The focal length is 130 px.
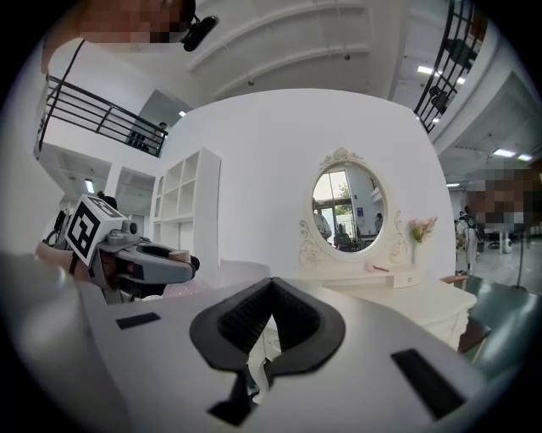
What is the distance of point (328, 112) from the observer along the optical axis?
0.849 meters

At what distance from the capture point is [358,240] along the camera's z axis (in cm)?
69.2

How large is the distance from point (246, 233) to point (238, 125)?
120.2 cm

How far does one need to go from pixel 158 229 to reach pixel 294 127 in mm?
1887

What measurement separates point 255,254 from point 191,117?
277.7cm

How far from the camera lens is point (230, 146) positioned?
1.240 m

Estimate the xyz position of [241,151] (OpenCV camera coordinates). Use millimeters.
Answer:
(-295, -615, 1158)

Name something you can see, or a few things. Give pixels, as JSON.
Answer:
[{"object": "oval mirror", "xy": [345, 210]}]

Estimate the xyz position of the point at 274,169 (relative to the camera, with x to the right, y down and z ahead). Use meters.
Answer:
(0.022, -0.356, 0.976)

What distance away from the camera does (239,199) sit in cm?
109.1

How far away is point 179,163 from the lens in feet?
3.941

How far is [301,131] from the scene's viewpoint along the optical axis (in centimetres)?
92.0

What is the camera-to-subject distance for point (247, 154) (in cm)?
112.1

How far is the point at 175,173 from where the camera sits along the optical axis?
1303 mm

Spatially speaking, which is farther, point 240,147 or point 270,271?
point 240,147

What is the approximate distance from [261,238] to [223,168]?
0.828 metres

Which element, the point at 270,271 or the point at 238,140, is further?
the point at 238,140

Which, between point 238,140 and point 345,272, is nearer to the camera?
point 345,272
